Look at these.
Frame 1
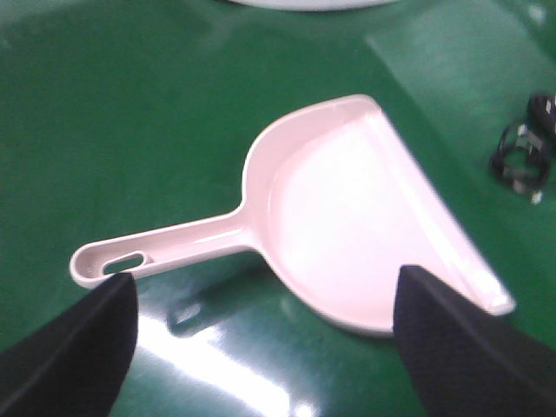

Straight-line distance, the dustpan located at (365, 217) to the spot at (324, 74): 18.5 centimetres.
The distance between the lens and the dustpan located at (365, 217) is 37.9 centimetres.
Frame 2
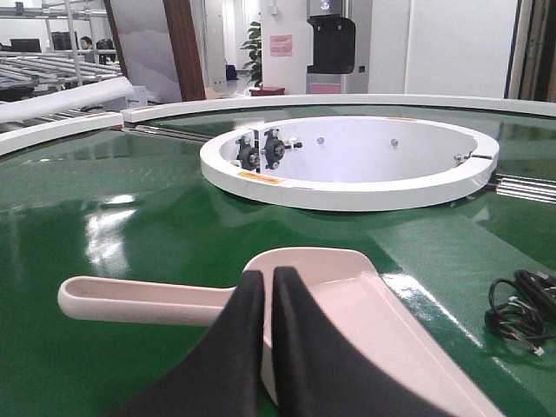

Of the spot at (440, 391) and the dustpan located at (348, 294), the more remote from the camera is the dustpan located at (348, 294).
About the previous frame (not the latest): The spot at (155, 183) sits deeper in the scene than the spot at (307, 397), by 11.7 centimetres.
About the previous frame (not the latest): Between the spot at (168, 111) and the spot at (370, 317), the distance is 30.6 centimetres.
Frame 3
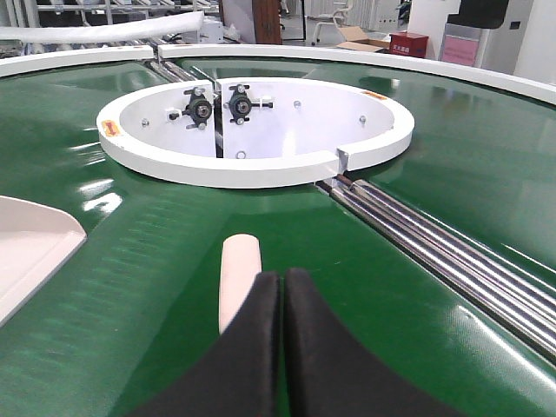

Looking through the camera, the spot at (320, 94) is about 112.7 centimetres away.
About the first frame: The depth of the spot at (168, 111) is 48.2 centimetres.
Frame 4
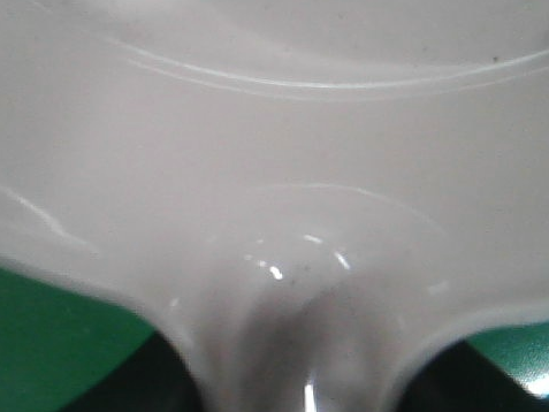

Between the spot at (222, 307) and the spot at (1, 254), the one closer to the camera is the spot at (222, 307).
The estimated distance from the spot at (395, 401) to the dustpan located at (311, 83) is 6.0 centimetres.
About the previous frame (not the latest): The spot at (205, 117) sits 108.9 centimetres from the camera.
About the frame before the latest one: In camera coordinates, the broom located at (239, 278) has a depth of 39.0 centimetres.
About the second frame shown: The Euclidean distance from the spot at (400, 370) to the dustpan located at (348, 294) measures 10.4 centimetres.
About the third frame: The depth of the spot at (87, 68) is 135.4 centimetres.
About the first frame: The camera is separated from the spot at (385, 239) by 36.6 centimetres.
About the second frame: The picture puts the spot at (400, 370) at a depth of 33.3 centimetres.
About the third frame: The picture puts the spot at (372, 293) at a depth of 46.2 centimetres.
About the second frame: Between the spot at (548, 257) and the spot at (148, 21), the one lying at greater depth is the spot at (148, 21).
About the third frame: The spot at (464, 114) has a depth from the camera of 106.9 centimetres.
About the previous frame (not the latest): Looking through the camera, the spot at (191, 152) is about 111.0 centimetres away.
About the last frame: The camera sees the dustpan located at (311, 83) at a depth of 11.1 centimetres.
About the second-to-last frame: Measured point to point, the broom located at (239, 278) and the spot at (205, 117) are 76.4 centimetres apart.
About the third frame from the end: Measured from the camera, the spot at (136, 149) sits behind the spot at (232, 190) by 34.7 centimetres.
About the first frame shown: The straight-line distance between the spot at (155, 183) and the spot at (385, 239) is 22.7 centimetres.
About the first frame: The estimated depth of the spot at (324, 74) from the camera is 47.9 centimetres.
